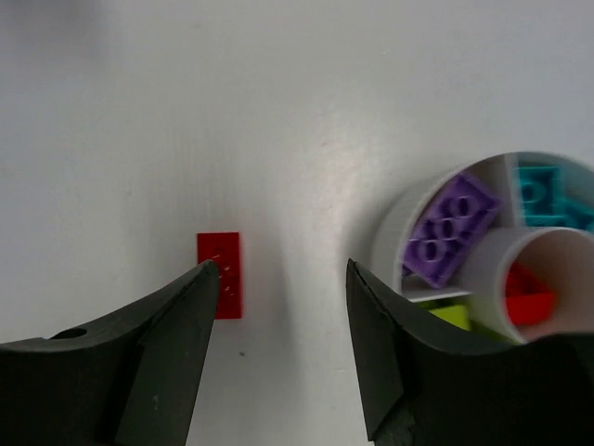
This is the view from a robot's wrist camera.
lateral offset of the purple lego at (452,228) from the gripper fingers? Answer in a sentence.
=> The lateral offset of the purple lego at (452,228) from the gripper fingertips is 9.7 centimetres right.
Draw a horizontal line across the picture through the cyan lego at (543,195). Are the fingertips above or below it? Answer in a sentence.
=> In the picture, the fingertips are below the cyan lego at (543,195).
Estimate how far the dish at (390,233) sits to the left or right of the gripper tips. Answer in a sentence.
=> Measured left/right from the fingertips, the dish sits 6.3 centimetres right.
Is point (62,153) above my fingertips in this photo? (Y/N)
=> Y.
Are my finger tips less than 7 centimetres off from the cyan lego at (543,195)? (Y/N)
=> N
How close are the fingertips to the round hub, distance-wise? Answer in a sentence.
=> From the end effector fingertips to the round hub it is 14.8 centimetres.
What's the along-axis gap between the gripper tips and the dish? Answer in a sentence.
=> To be level with the dish, the gripper must still advance 5.7 centimetres.
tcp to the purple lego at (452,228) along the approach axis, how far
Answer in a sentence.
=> Measured along the approach axis, the fingertips are short of the purple lego at (452,228) by 5.3 centimetres.
